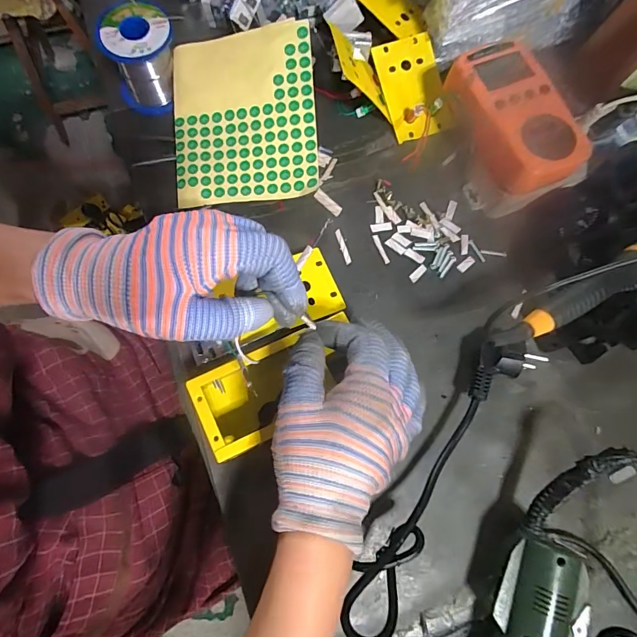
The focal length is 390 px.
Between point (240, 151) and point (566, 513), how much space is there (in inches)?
15.87

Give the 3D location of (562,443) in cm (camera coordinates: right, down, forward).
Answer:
(19.6, 10.2, 33.6)

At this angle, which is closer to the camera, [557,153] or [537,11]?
[557,153]

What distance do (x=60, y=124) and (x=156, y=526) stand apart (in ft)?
4.66

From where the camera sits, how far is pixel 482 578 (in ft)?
1.00

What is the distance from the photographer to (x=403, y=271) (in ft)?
1.17

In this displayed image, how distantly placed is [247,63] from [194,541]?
48.0cm

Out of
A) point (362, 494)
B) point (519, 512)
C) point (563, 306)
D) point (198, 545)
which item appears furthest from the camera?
point (198, 545)

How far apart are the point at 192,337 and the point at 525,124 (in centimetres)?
31.1

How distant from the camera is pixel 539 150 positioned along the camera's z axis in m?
0.32

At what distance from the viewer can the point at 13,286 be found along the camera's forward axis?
0.21 meters

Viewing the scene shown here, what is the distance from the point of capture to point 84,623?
0.974 feet

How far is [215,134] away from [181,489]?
36.2cm

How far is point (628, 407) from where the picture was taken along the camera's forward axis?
13.66 inches

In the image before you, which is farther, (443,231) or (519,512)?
(443,231)

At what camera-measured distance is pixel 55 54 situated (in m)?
1.32

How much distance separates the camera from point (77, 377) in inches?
13.62

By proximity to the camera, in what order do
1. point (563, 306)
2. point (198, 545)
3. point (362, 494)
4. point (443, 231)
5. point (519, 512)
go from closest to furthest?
1. point (362, 494)
2. point (563, 306)
3. point (519, 512)
4. point (443, 231)
5. point (198, 545)

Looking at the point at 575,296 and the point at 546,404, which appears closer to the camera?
the point at 575,296

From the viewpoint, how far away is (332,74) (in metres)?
0.40

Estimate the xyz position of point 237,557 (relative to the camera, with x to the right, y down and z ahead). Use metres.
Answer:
(-0.095, 0.270, 0.431)

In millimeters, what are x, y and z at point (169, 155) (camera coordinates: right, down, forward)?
(-143, -153, 353)

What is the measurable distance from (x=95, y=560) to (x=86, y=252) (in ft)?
0.86
